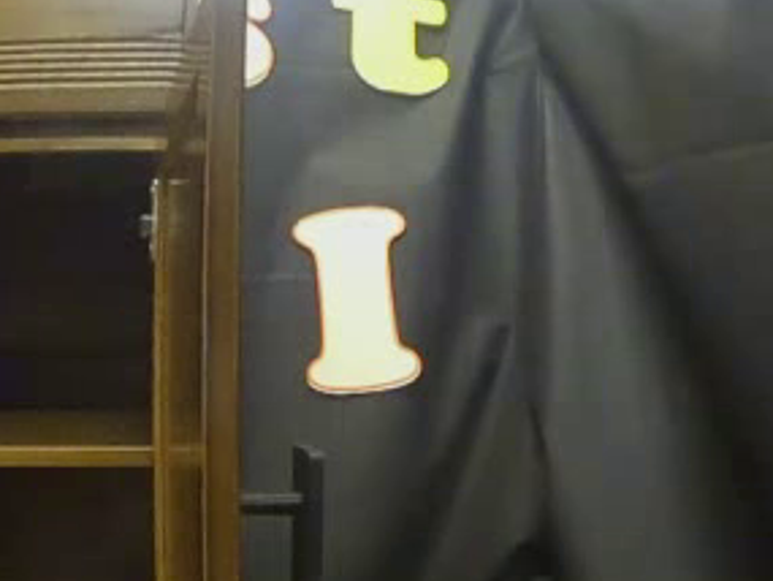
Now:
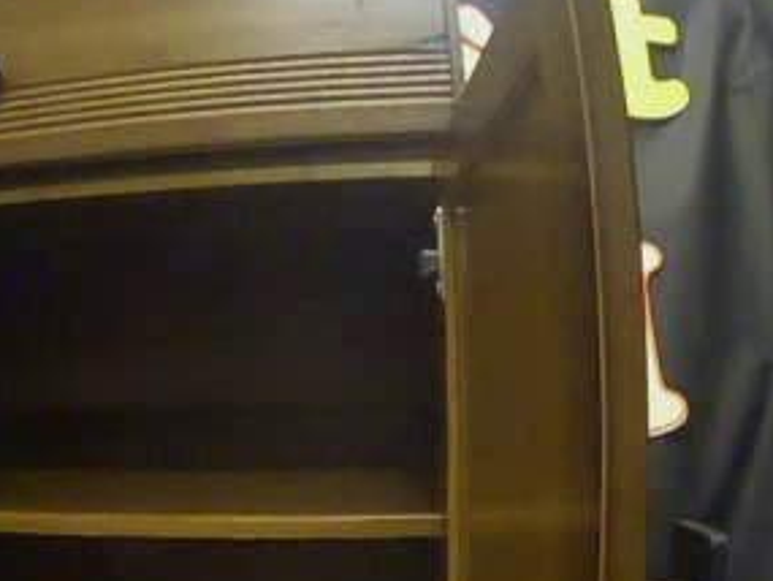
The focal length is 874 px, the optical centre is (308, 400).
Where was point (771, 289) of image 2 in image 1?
[510, 258]
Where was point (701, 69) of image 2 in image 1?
[464, 49]
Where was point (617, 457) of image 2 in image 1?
[211, 401]
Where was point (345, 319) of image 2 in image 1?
[87, 275]
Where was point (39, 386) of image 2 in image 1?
out of view
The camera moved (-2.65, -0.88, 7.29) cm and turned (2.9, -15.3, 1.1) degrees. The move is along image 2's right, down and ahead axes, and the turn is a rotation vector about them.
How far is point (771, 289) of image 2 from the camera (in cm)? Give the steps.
Same point in image 1: (510, 258)
Lens distortion: too large to triangulate
Estimated depth: about 117.7 cm
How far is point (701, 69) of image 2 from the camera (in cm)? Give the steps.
Same point in image 1: (464, 49)
Lens distortion: too large to triangulate
Estimated depth: about 129.2 cm
